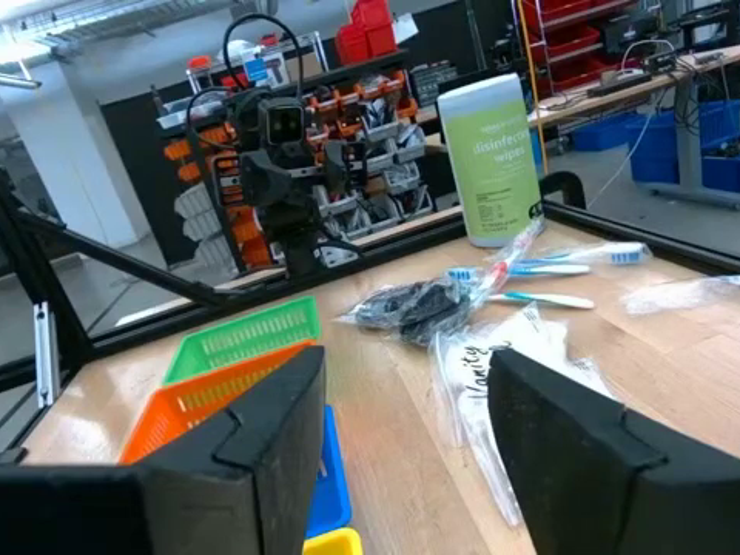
<question>Which of these two is further from the camera: the pouch at pixel [415, 310], pixel [154, 171]?</question>
<answer>pixel [154, 171]</answer>
<question>Looking at this photo, what's the depth of pixel [589, 125] (centimetres)?</question>
<answer>384.7</answer>
<question>does pixel [10, 242] exceed 160 centimetres in distance from the camera
Write 1 for yes and 0 for no.</question>
<answer>0</answer>
<question>Along the viewing direction, how far away is pixel [628, 63] (centimetres)?</question>
<answer>287.7</answer>
<question>Work out how far pixel [663, 359] is from the camera's viewpoint. Report lengths in centimetres.</question>
<answer>36.9</answer>
<question>Camera distance of pixel [62, 356] (centimetres)?</question>
<answer>70.1</answer>
<question>If I'm looking through this camera, how far away is pixel [153, 355] (centimetres)?</question>
<answer>67.9</answer>
